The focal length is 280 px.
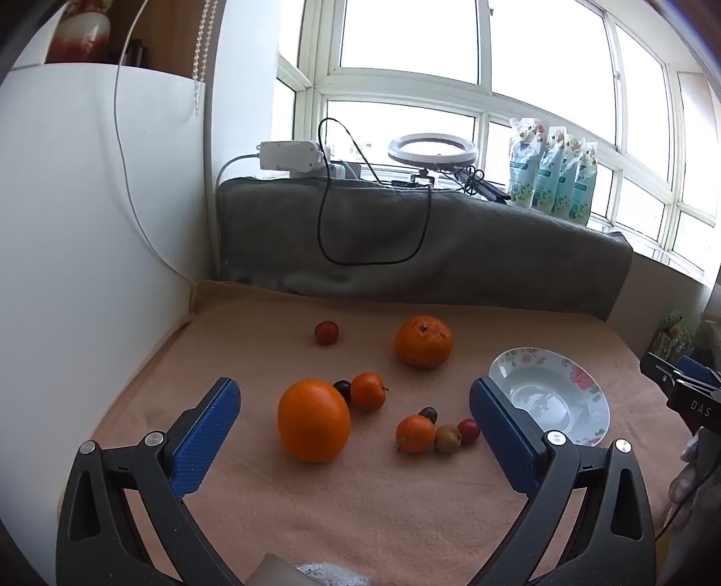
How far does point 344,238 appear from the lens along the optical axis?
401 mm

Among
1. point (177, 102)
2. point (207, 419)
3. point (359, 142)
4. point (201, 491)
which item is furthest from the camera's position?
point (359, 142)

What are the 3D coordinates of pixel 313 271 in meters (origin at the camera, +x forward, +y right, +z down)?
(0.441, -0.067, -0.045)

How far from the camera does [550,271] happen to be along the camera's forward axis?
0.41 meters

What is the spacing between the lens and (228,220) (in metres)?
0.41

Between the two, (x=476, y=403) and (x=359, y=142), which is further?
(x=359, y=142)

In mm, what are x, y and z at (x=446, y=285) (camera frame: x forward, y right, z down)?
(421, 144, -23)

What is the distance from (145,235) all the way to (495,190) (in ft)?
1.80

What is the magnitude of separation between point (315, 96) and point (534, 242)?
1.00m

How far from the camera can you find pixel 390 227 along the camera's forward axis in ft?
1.28

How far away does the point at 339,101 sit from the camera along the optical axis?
3.112ft

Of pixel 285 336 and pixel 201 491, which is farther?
pixel 285 336

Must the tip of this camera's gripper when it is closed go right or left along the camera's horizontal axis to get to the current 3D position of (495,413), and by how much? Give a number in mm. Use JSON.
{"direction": "right", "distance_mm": 49}

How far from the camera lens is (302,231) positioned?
41.2cm

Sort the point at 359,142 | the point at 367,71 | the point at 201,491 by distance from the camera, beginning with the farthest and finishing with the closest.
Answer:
1. the point at 359,142
2. the point at 367,71
3. the point at 201,491

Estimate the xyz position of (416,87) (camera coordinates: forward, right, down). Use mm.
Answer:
(851, 244, -847)

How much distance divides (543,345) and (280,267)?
0.46 meters

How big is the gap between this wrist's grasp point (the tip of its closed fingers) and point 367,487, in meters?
0.14

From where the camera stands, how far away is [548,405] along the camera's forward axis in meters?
0.27

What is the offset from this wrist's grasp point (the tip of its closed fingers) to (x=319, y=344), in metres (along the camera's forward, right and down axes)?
(0.240, -0.049, 0.026)

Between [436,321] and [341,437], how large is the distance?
0.628 ft

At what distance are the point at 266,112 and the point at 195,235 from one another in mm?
374

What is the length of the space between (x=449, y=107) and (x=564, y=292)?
91.2cm

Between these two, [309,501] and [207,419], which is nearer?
[207,419]

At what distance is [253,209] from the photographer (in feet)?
1.32

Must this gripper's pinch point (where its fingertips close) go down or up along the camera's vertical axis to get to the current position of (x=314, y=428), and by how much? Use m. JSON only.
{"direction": "down", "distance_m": 0.068}

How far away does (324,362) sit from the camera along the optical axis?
34.2 cm
